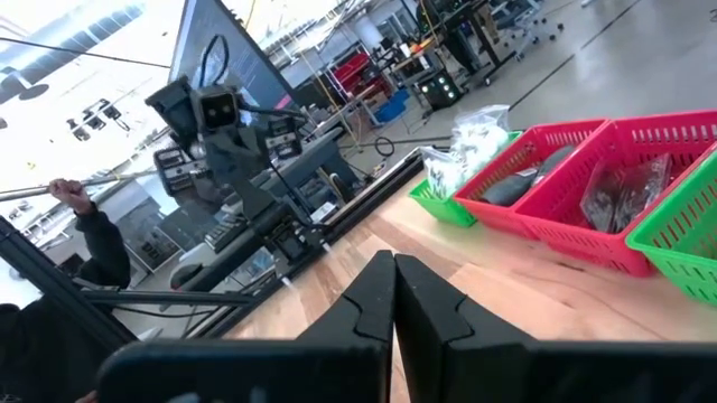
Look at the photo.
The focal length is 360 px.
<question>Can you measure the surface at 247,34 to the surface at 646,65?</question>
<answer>2.27 m</answer>
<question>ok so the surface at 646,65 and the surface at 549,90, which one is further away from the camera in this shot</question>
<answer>the surface at 549,90</answer>
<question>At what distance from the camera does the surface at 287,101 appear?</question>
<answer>1.12 m</answer>
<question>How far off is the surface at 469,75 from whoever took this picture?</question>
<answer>3.76 m</answer>
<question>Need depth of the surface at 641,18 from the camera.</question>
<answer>2.75 m</answer>
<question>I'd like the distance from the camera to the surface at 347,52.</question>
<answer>3.82 m</answer>
